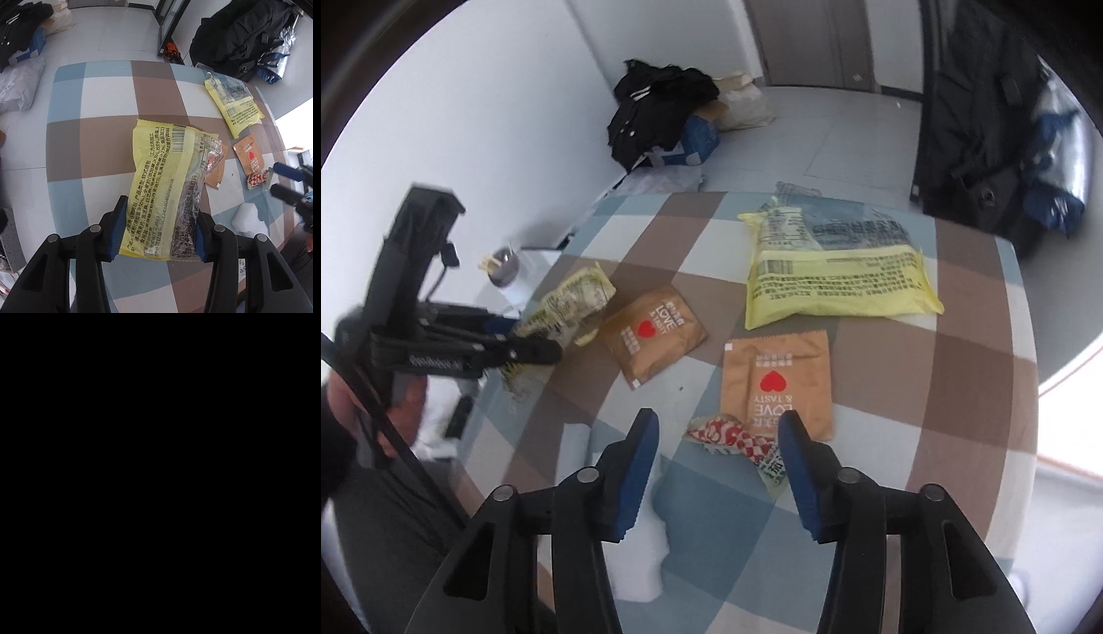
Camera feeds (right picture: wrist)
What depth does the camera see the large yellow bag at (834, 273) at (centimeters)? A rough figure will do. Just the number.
18

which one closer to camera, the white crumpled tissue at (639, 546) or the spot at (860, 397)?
white crumpled tissue at (639, 546)

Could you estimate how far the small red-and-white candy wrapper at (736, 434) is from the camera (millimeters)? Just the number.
151

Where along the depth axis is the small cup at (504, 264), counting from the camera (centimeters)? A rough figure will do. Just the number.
70

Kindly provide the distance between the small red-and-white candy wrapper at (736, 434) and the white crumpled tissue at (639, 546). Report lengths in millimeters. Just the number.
81

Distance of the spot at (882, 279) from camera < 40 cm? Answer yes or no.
Yes

